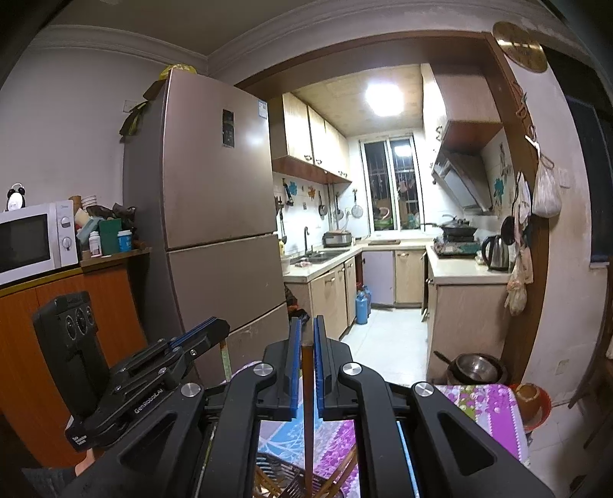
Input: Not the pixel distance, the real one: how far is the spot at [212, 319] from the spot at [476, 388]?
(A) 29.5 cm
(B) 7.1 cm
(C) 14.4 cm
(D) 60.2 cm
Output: (D)
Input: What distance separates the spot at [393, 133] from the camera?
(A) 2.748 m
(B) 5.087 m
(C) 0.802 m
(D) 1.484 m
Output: (A)
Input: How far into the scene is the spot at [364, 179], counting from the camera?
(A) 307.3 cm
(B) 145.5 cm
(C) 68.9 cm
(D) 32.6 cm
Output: (A)
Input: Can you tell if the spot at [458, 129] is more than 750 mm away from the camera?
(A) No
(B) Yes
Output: (B)
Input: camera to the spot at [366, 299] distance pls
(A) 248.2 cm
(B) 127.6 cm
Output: (A)
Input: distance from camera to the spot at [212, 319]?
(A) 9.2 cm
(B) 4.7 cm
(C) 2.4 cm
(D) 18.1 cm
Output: (D)
